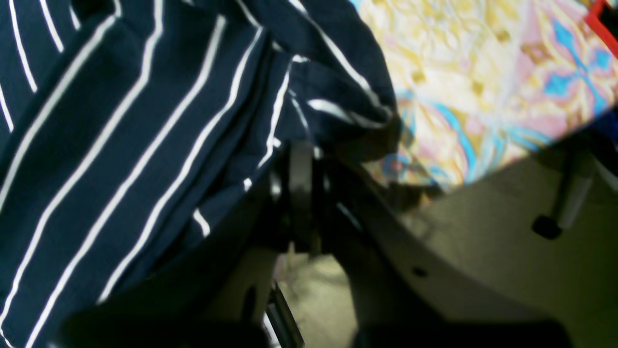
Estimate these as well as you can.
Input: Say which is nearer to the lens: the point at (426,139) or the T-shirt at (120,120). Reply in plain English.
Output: The T-shirt at (120,120), I think.
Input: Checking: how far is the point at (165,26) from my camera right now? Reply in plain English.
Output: Around 12.6cm.
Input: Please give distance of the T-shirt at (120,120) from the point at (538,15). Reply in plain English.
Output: 23.8cm
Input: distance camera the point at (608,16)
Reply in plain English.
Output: 15.4cm.
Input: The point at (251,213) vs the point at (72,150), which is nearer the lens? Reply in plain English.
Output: The point at (251,213), it seems.
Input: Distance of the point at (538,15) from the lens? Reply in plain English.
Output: 15.5cm or so.
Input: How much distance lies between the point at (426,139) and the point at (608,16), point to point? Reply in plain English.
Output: About 13.6cm, straight-line.
